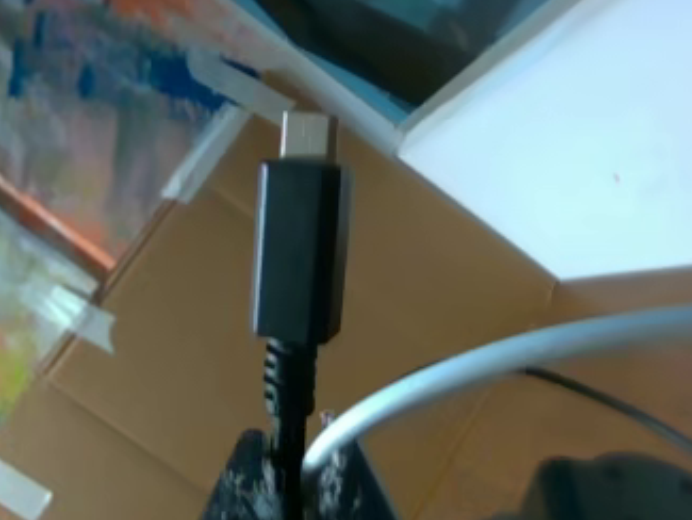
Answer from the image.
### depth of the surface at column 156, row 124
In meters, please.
about 1.038 meters

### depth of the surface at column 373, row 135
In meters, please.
about 1.125 meters

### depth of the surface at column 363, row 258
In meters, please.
about 1.118 meters

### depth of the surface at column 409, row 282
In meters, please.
about 1.137 meters

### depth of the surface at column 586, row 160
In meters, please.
about 0.864 meters

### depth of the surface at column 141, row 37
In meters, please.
about 1.034 meters

